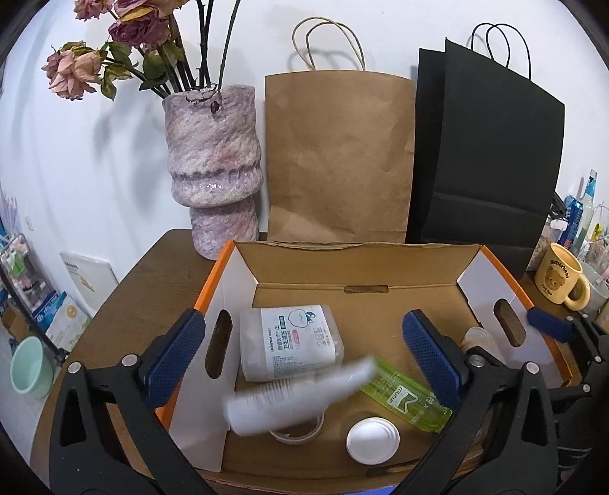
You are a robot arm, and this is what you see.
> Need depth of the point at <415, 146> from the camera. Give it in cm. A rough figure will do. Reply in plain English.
The z-distance from the camera to the point at <415, 146> is 27 cm.
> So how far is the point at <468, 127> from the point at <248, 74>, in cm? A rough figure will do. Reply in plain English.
From the point at <468, 127> to the point at <248, 74> it is 31 cm.
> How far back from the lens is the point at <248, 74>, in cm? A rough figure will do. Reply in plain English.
The point at <248, 74> is at a depth of 28 cm.
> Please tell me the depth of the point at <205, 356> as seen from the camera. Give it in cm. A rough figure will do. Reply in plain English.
Relative to the camera, the point at <205, 356> sits at a depth of 15 cm.
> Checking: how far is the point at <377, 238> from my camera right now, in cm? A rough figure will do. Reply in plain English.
The point at <377, 238> appears at a camera distance of 31 cm.
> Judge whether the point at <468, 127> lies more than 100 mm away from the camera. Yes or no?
Yes.
